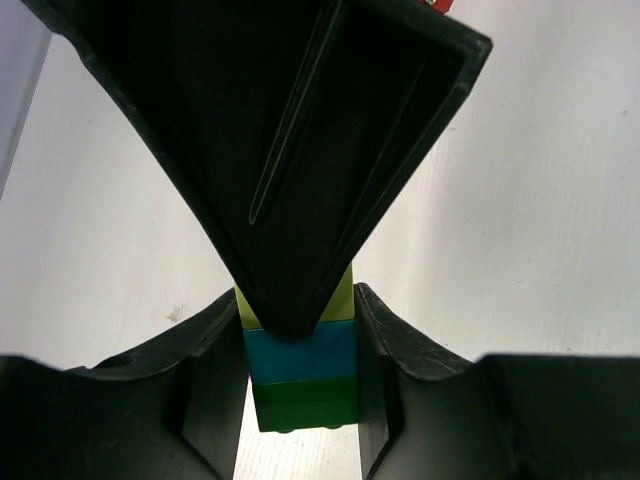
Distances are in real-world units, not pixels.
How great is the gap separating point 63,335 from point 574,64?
0.54 meters

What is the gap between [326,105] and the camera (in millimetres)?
73

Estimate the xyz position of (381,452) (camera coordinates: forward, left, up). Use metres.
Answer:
(0.080, -0.014, -0.043)

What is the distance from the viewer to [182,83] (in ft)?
0.23

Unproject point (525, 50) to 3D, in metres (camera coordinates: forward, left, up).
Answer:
(0.330, -0.179, 0.167)

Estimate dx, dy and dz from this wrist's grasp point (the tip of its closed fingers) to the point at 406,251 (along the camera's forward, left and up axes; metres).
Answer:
(0.180, -0.082, 0.012)

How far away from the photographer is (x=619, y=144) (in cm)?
30.3

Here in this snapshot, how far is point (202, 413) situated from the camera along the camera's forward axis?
7.9cm

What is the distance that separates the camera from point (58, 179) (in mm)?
427

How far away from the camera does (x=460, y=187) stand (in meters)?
0.33

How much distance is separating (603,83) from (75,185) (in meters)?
0.51

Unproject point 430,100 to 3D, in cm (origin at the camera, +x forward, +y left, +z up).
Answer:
(6.6, -2.0, 2.5)

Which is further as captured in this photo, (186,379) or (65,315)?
(65,315)

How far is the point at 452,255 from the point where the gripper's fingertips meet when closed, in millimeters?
207

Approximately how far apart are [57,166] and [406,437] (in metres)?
0.49

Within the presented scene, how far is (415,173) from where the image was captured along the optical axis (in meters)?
0.34

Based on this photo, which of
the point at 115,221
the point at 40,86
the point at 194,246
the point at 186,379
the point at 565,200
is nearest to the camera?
the point at 186,379

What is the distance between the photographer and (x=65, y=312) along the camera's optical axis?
1.309 ft

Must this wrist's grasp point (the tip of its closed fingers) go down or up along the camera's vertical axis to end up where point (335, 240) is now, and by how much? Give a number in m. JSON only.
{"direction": "up", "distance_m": 0.018}

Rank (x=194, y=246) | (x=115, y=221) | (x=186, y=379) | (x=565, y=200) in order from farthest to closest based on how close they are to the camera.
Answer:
1. (x=115, y=221)
2. (x=194, y=246)
3. (x=565, y=200)
4. (x=186, y=379)

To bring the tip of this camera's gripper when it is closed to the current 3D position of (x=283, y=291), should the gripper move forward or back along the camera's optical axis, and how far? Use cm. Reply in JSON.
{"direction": "back", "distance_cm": 5.6}

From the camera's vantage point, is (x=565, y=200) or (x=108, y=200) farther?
(x=108, y=200)

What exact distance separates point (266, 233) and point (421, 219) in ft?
0.87

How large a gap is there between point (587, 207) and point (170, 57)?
333 millimetres

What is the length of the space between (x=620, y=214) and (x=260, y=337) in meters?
0.31

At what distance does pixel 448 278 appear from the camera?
318 mm

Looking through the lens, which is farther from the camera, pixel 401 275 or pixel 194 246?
pixel 194 246
